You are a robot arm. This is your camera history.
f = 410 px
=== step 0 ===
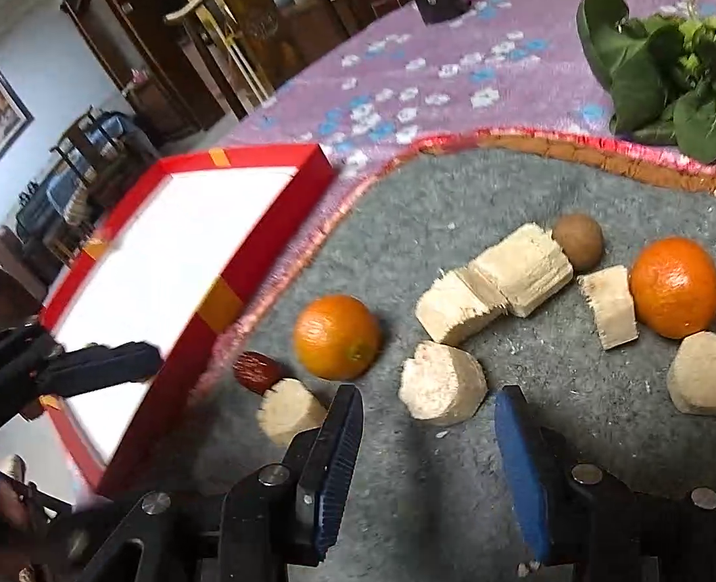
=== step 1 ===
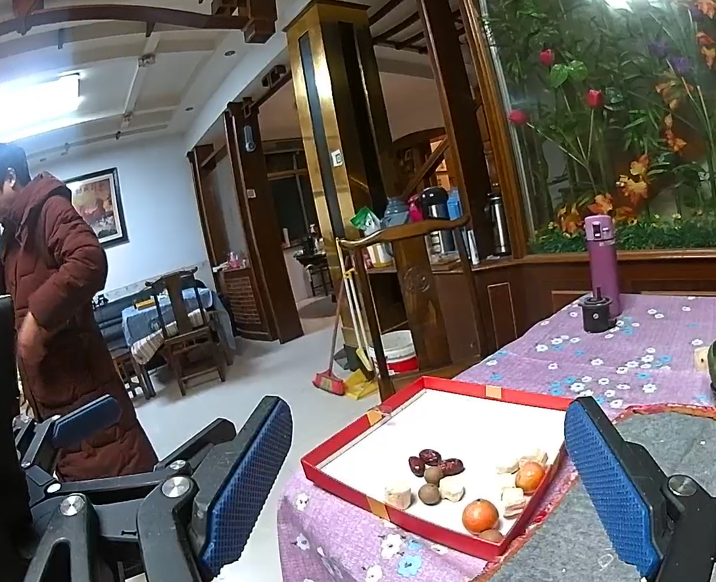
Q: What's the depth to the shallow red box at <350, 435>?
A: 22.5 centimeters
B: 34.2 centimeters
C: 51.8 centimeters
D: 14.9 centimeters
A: C
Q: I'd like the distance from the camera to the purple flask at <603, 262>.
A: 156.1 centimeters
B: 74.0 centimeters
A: B
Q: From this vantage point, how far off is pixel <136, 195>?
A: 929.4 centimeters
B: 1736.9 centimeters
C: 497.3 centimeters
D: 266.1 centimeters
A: C
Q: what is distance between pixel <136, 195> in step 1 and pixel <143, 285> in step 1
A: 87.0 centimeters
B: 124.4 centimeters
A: B
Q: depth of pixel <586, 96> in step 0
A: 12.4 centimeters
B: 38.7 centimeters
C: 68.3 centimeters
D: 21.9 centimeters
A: D
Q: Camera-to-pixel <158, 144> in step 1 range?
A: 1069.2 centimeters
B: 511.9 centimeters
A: B
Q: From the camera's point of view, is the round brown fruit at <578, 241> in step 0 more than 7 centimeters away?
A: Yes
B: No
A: A
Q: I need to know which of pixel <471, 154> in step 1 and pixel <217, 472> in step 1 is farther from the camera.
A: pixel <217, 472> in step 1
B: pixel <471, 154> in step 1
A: B
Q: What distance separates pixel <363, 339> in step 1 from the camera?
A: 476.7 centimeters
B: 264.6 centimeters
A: B
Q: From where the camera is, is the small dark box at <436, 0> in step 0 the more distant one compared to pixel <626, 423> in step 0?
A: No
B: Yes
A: B
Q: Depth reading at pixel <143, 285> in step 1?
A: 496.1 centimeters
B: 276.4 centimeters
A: A
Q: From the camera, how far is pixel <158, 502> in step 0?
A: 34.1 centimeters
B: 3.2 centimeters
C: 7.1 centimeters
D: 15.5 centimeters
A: C
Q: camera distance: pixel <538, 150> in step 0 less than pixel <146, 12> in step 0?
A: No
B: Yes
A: B
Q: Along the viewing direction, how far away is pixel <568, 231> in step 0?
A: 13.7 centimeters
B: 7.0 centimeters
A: A
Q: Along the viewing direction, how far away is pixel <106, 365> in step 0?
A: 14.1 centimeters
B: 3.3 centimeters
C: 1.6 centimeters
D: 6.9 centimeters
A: A
